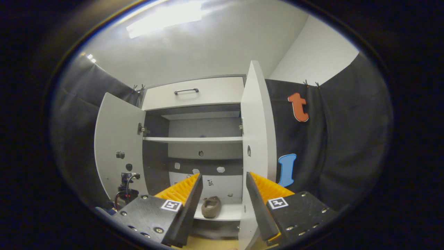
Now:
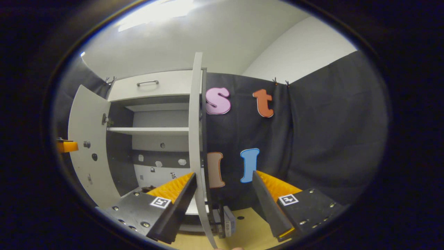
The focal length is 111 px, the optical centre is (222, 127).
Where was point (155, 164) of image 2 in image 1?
[192, 172]
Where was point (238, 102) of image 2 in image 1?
[274, 107]
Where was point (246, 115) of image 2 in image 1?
[283, 120]
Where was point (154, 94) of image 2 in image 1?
[195, 103]
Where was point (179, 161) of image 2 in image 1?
[218, 168]
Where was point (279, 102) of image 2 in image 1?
[313, 105]
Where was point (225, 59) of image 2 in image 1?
hidden
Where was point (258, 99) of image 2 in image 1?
[293, 103]
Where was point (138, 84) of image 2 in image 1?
[176, 92]
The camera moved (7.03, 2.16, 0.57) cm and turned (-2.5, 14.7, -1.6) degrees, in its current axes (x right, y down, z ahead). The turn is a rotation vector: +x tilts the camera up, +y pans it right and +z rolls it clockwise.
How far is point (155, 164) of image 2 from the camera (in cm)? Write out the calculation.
In image 1: (192, 172)
Lens distortion: too large to triangulate
Depth ≈ 58.0 cm
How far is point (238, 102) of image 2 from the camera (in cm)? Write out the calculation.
In image 1: (274, 107)
Lens distortion: too large to triangulate
Depth ≈ 77.0 cm
